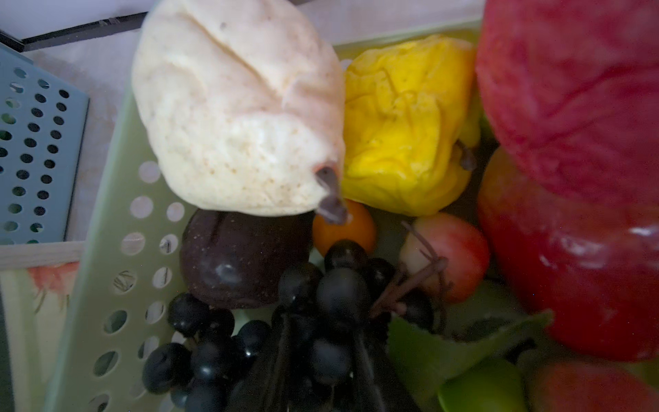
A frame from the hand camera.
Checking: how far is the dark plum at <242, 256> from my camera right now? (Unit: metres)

Roughly 0.092 metres.

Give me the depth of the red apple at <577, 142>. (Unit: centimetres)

Roughly 4.7 centimetres.

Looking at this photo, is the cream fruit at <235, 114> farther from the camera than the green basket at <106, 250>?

No.

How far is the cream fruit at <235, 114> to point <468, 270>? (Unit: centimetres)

Roughly 9.2 centimetres.

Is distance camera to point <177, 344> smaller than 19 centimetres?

Yes.

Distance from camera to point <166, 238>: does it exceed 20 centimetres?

No.

